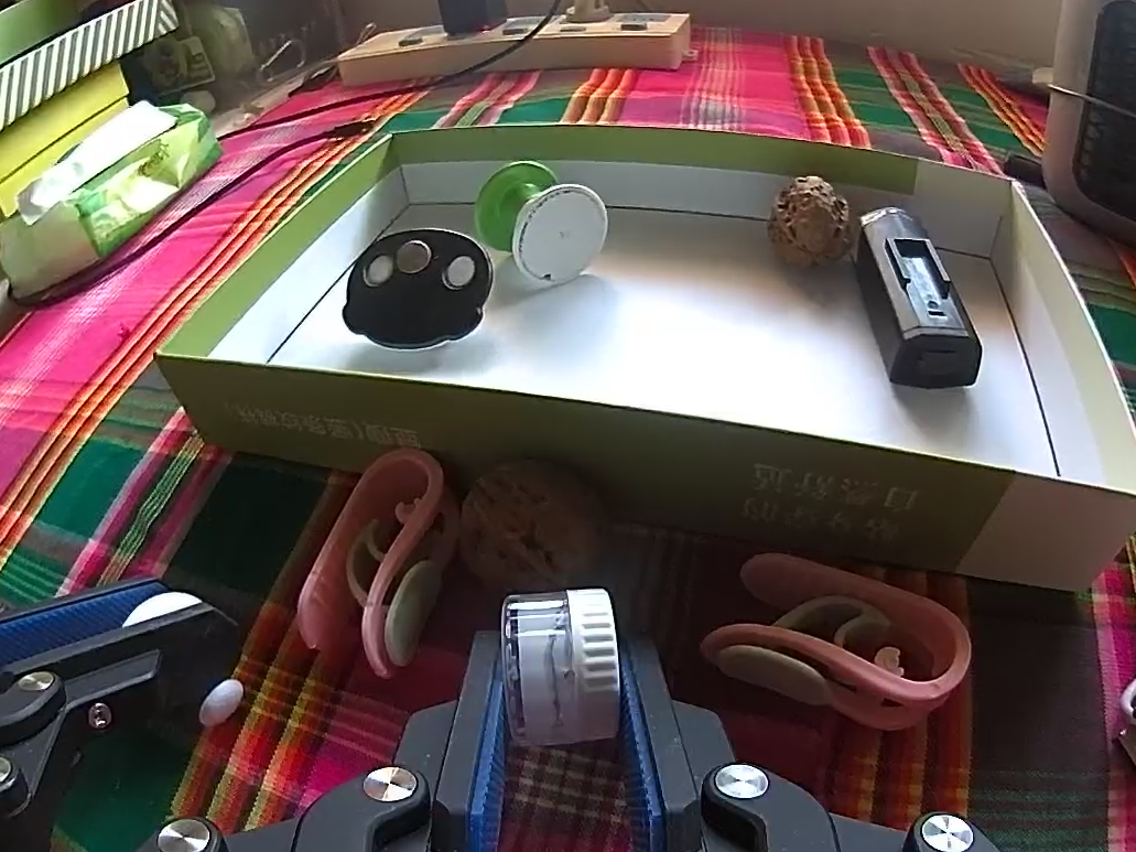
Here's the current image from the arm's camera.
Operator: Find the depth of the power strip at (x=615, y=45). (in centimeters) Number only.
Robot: 37
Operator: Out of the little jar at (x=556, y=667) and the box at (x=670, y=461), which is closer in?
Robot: little jar
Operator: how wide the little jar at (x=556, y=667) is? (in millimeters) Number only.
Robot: 19
